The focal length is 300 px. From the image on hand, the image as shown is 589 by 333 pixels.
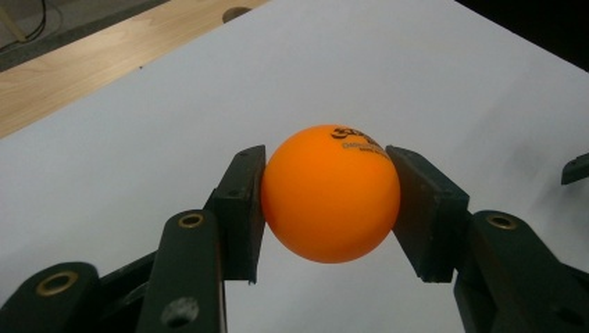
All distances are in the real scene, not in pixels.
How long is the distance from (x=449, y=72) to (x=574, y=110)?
0.146m

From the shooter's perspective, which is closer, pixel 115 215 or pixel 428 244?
pixel 428 244

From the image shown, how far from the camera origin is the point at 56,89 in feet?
1.016

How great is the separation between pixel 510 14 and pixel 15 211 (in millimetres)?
673

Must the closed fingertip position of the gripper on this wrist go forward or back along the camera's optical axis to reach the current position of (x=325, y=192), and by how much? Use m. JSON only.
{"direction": "back", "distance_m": 0.032}

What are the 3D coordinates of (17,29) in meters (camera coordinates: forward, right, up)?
(1.244, -1.148, 0.568)

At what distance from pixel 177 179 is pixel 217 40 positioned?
0.576 ft

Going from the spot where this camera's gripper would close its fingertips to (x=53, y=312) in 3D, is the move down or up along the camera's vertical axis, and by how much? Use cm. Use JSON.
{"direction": "down", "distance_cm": 1.7}

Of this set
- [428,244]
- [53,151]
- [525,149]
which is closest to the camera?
[428,244]

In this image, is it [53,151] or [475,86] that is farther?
[475,86]

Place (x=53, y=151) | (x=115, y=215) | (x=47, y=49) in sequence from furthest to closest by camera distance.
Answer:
(x=47, y=49), (x=53, y=151), (x=115, y=215)

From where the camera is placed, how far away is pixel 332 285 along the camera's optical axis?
8.83 inches

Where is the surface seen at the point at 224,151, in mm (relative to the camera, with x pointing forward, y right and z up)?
(271, -63, 13)

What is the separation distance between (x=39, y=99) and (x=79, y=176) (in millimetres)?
125

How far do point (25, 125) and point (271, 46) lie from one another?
0.257 m

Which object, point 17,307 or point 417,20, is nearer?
point 17,307

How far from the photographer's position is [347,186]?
0.267ft

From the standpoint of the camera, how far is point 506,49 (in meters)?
0.385

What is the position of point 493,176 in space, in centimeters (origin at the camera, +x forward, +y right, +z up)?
(28.8, 19.2, -1.0)

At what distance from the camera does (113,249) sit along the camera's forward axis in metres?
0.222

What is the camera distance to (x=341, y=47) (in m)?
0.354

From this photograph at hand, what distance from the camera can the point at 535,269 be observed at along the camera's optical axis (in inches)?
2.22

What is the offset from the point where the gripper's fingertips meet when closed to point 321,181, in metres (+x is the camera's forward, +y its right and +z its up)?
(-0.032, -0.002, 0.004)

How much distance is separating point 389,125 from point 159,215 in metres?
0.229

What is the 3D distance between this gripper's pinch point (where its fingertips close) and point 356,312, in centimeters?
14.6

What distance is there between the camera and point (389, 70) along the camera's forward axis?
0.345m

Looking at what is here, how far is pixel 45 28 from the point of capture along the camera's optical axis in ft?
4.231
